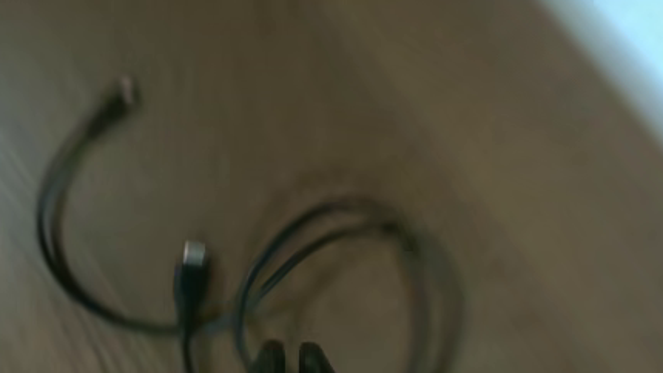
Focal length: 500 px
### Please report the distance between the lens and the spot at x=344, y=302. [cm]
Close to 33.3 cm.

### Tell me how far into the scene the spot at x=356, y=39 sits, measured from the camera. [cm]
Somewhere near 37.1 cm.

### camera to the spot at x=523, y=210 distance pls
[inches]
That's 13.9 in.

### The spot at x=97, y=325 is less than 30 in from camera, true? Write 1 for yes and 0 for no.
1

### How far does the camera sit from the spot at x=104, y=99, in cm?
34.9 cm.

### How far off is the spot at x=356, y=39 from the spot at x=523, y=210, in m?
About 0.169 m, straight-line.

